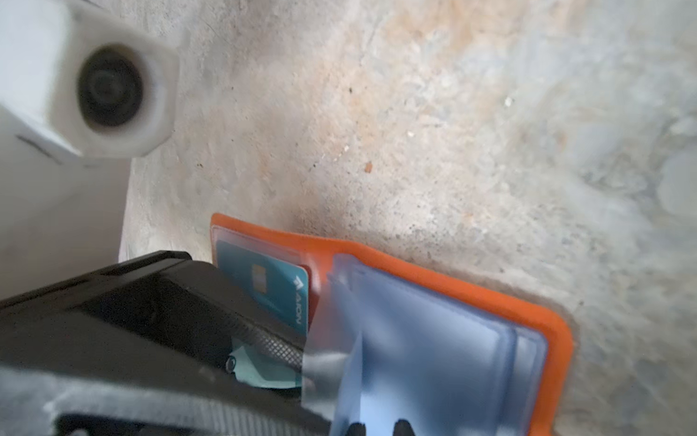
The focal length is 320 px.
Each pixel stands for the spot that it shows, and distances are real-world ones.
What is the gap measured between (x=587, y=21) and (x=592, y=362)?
6.7 centimetres

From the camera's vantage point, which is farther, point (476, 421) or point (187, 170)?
point (187, 170)

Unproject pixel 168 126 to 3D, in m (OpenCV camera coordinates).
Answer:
(-0.054, -0.025, 0.106)

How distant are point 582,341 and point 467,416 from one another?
35 millimetres

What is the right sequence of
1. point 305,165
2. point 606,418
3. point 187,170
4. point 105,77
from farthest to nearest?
point 187,170 > point 305,165 > point 105,77 > point 606,418

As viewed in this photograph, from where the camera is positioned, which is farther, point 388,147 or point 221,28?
point 221,28

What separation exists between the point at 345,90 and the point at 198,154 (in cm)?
13.7

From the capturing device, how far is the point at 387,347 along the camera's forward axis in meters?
0.095

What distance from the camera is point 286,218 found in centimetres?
14.9

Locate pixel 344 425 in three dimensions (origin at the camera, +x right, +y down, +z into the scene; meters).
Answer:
(-0.001, 0.056, 0.086)

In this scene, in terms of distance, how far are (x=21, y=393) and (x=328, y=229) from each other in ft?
0.297

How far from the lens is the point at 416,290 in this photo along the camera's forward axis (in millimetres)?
88

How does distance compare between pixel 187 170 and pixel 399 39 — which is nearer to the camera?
pixel 399 39

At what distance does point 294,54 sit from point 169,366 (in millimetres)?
111

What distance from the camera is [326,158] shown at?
125 millimetres

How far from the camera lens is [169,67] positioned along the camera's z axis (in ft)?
0.325

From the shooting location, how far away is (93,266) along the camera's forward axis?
121 millimetres

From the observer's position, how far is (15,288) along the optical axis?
0.099 metres

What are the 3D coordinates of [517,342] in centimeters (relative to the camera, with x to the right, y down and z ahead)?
(4.2, 2.9, 7.2)

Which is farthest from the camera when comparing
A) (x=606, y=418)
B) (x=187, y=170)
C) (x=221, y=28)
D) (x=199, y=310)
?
(x=187, y=170)

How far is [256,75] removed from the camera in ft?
0.513

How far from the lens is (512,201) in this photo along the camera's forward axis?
2.98 inches

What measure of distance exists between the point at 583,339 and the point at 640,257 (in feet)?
0.066
